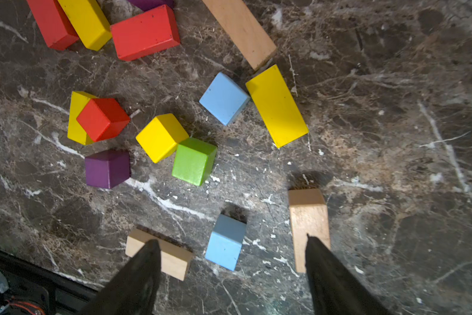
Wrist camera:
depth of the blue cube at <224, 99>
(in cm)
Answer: Approx. 16.3 cm
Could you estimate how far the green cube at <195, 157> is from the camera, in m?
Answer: Approx. 0.177 m
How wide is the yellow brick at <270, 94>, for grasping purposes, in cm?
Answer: Approx. 3.0 cm
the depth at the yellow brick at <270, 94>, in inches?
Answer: Approx. 6.7 in
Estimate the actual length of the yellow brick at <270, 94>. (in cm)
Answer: Approx. 6.0 cm
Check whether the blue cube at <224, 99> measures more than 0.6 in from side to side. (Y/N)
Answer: Y
